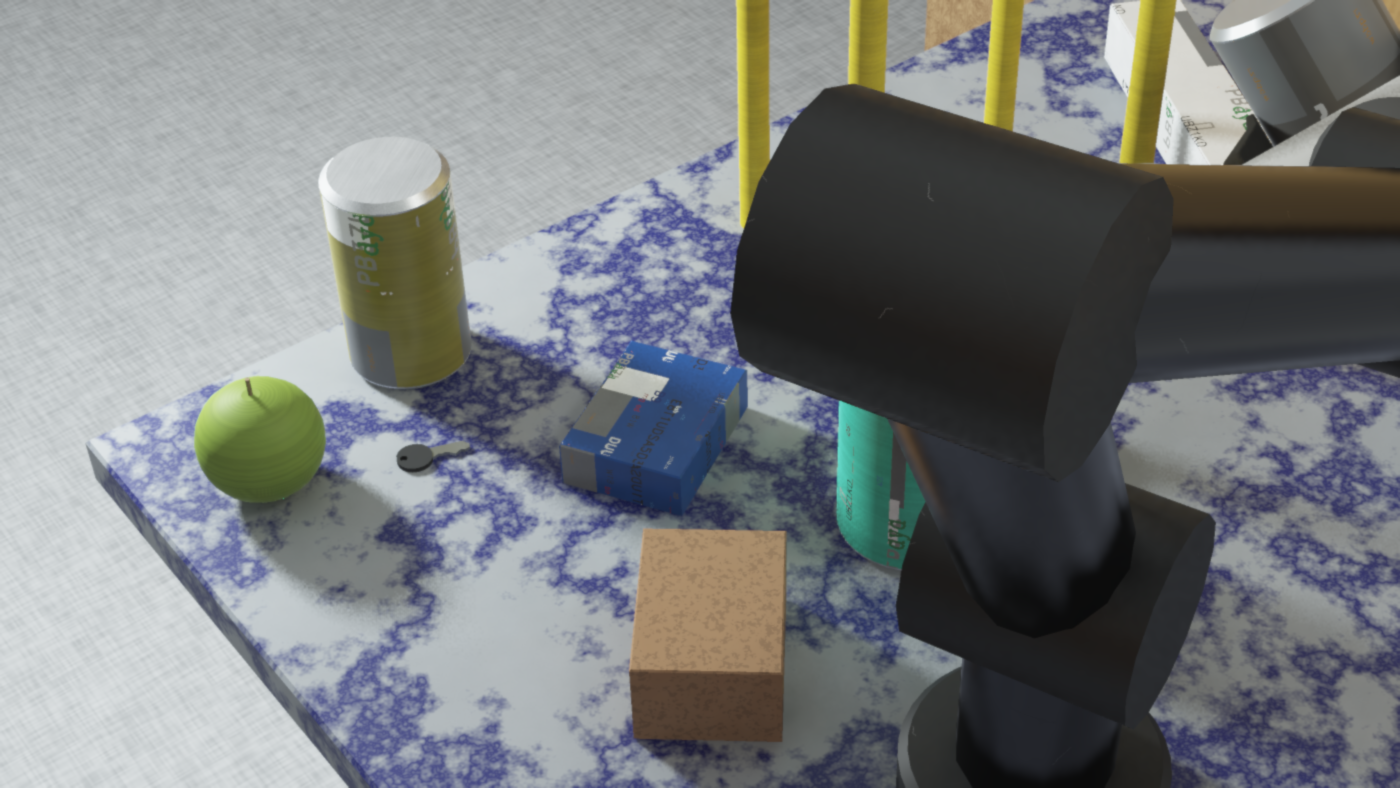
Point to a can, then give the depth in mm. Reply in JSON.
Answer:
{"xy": [397, 261], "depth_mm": 1064}

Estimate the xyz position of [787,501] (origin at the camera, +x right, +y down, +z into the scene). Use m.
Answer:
(0.044, 0.054, 1.054)

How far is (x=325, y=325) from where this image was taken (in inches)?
90.70

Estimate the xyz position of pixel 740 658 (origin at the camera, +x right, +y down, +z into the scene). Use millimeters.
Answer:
(18, 114, 915)

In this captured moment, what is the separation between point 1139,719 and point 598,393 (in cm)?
36.9

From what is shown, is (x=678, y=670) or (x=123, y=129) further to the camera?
(x=123, y=129)

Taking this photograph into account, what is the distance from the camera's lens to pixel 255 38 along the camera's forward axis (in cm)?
275.1

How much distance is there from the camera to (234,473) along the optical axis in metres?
1.027

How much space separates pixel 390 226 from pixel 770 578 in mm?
267

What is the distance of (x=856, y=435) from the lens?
973mm

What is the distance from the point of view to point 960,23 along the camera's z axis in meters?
2.387

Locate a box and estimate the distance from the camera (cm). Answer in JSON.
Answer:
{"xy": [709, 636], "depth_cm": 92.5}

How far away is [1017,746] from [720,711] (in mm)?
146

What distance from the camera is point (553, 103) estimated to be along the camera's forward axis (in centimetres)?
261.9

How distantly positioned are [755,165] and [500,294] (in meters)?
0.161

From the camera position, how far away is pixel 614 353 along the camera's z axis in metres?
1.143

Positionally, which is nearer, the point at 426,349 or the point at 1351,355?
the point at 1351,355

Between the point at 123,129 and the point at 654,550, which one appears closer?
the point at 654,550

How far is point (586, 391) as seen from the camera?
3.675ft
